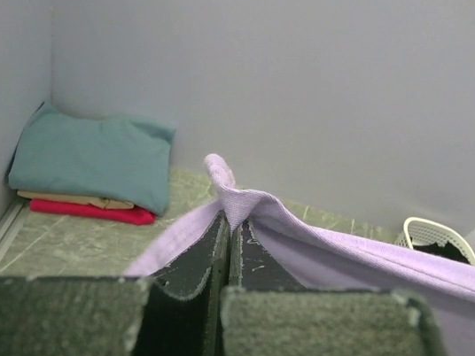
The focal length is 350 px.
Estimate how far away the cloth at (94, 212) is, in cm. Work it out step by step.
True span: about 23.7 cm
Edge pixels: (30, 207), (154, 217)
Span in pixels = sqrt((154 - 30)^2 + (217 - 207)^2) = 124 px
Distance from the camera = focal length * true span / span in pixels = 350 * 23.7 / 124 = 66.9 cm
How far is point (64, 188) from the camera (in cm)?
66.3
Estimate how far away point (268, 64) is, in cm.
70.4
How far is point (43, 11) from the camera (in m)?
0.615
